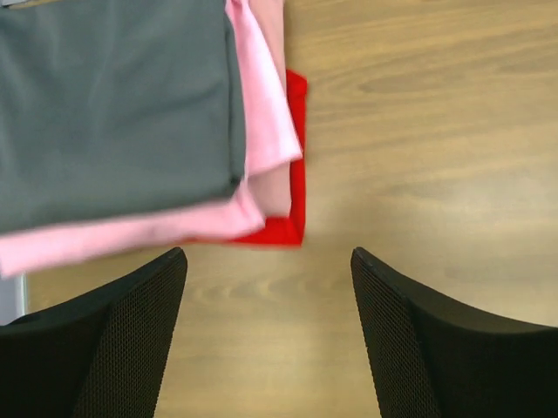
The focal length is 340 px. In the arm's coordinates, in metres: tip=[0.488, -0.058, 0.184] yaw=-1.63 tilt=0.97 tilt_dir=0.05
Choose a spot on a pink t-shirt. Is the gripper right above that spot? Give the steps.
Pink t-shirt: pixel (53, 246)
Spot straight below the gripper: (301, 249)
Error right in the image: about -0.196 m
Error up in the image: about 0.002 m
Image right, in the arm's axes = (cos(yaw), sin(yaw)) = (cos(-1.63), sin(-1.63)) = (-0.059, -0.998)
Image up, in the arm's axes = (-sin(yaw), cos(yaw)) = (0.998, -0.059)
Move = error right * image right + error up * image up = -0.196 * (-0.059, -0.998) + 0.002 * (0.998, -0.059) = (0.014, 0.195) m
Target = tip + move = (0.488, -0.058) + (0.014, 0.195) = (0.502, 0.137) m
Distance to move = sqrt(0.014^2 + 0.195^2) = 0.196 m
Lined up (within 0.02 m)? 0.196 >= 0.02, so no
